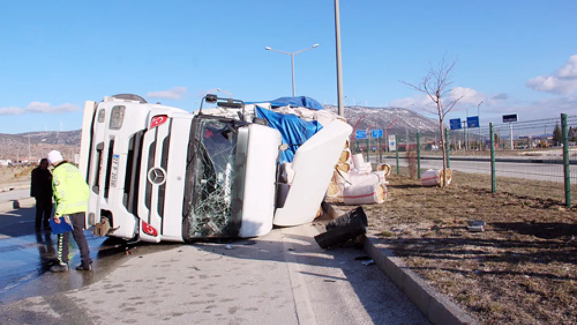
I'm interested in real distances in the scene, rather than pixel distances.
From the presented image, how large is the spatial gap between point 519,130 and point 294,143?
22.6ft

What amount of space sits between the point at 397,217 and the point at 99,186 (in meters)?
5.29

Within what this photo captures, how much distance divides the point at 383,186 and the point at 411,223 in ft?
10.9

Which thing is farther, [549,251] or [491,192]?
[491,192]

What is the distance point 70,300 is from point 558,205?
8.38 meters

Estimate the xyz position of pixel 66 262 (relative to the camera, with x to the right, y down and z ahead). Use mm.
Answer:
(-3125, 1404, 6270)

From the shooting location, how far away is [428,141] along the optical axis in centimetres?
2592

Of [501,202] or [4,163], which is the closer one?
[501,202]

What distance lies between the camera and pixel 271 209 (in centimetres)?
771

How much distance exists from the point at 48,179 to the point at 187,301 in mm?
7042

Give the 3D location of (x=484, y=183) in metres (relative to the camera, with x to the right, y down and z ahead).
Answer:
(6.09, 0.65, 13.88)

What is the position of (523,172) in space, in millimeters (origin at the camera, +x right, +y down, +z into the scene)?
(8337, 351, 15836)

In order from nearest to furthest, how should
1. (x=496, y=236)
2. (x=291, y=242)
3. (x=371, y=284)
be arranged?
(x=371, y=284)
(x=496, y=236)
(x=291, y=242)

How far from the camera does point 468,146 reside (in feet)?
136

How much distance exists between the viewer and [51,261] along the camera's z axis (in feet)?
23.0

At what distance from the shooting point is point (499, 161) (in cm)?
2594

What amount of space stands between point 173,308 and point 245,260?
203 cm

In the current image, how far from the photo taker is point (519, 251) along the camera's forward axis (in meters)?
5.30

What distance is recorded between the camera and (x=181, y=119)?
23.3ft

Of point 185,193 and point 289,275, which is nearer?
point 289,275

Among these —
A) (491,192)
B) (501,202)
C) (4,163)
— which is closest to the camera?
(501,202)

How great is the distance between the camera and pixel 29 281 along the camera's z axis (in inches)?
229

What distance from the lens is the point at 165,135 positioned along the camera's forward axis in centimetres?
699
